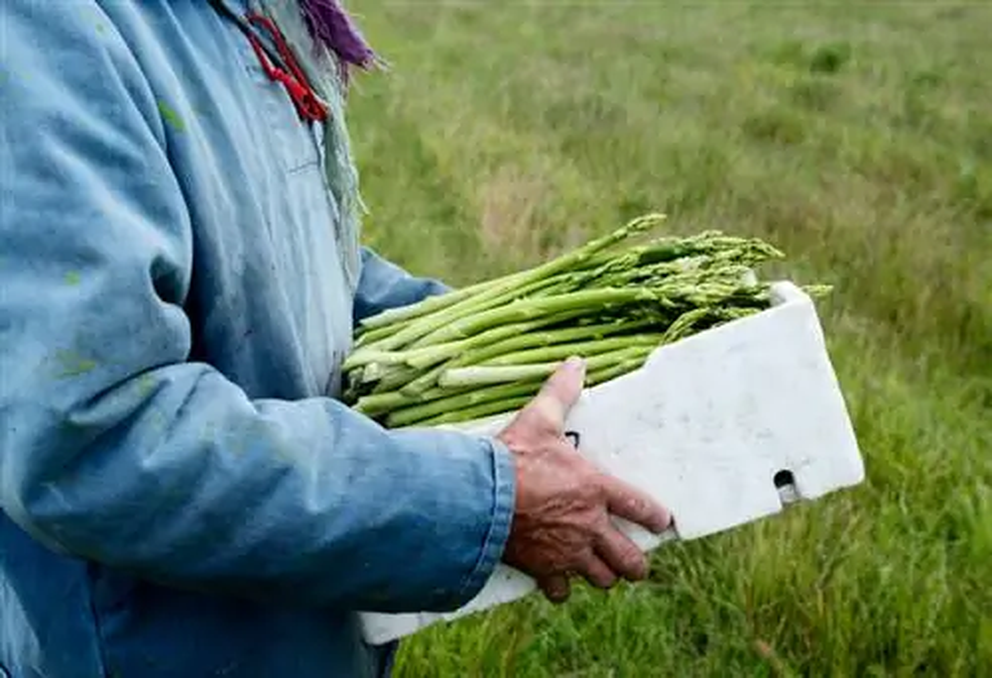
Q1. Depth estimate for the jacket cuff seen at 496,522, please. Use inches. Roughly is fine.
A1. 56 in

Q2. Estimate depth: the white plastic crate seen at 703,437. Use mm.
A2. 1542 mm

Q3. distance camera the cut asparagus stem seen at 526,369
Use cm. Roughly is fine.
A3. 157 cm

